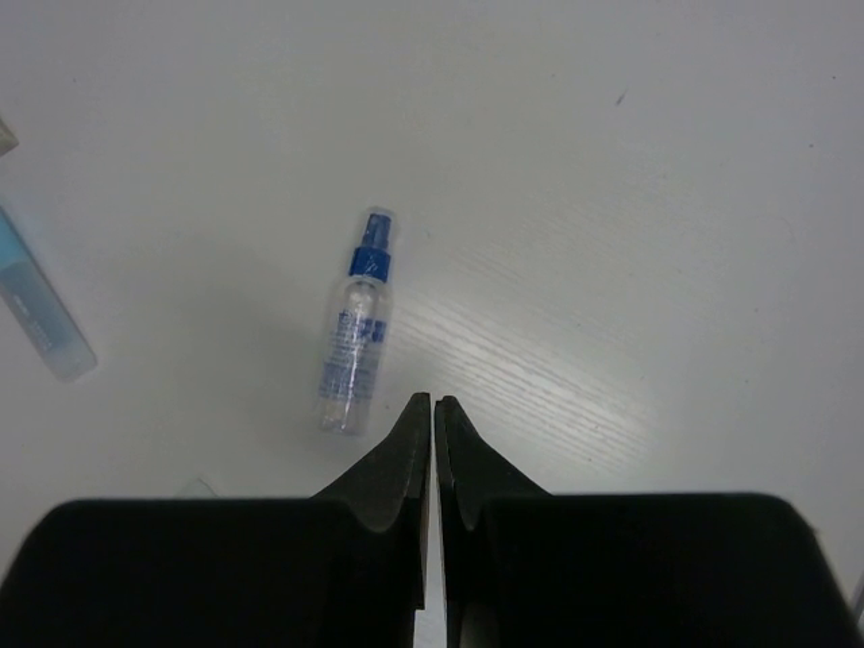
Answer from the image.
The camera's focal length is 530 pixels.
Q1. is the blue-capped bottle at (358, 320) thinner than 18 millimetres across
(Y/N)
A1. N

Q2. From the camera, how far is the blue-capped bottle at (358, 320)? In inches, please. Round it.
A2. 12 inches

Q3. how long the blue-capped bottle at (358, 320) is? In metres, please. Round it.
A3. 0.13 metres

